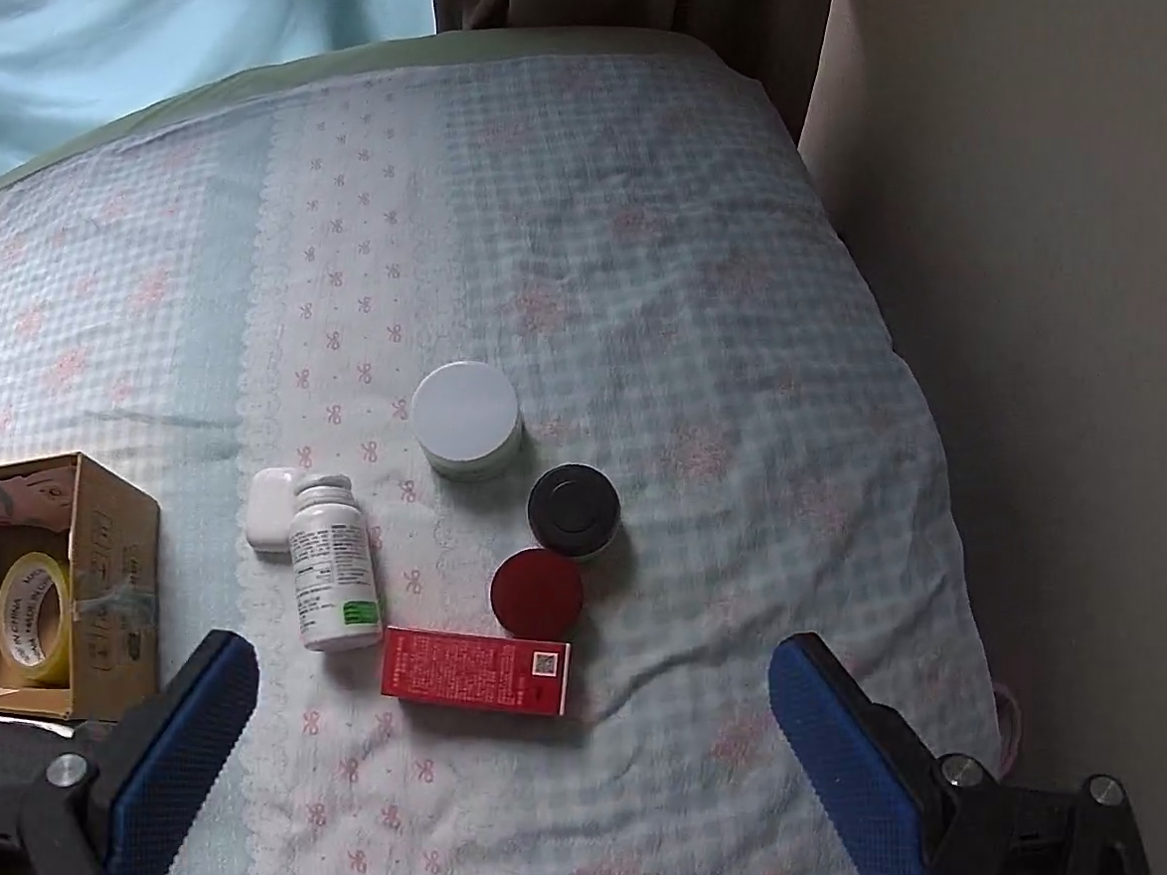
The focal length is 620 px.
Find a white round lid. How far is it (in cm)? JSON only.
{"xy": [465, 404], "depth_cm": 35.8}
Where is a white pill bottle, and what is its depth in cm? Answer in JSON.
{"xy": [338, 602], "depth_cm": 31.6}
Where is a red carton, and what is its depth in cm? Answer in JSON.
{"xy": [448, 668], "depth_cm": 30.5}
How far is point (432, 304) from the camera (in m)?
0.428
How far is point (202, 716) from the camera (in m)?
0.086
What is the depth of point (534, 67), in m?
0.530
